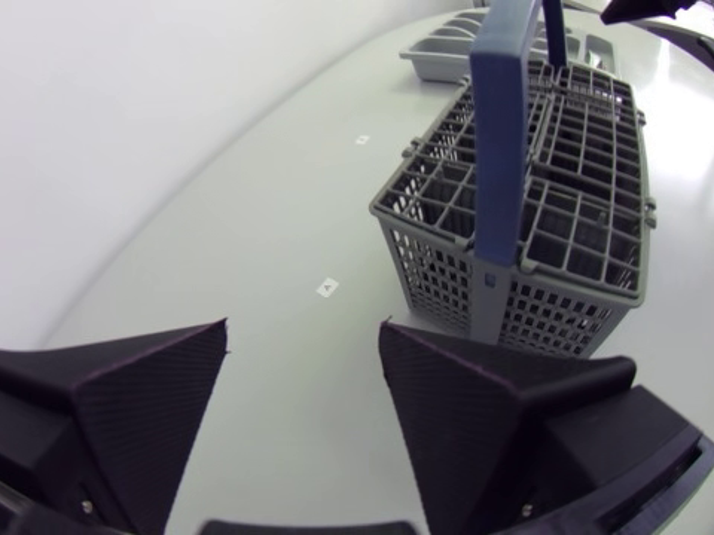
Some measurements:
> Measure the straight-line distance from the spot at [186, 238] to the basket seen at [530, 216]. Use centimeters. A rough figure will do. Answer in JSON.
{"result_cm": 42}
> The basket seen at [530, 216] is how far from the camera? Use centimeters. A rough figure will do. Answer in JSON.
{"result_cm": 15}
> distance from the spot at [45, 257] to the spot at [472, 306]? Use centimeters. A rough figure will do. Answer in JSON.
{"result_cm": 58}
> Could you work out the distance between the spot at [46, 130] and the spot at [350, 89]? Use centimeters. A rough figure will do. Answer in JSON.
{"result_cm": 52}
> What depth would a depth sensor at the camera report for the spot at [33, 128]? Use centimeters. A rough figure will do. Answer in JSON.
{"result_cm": 28}
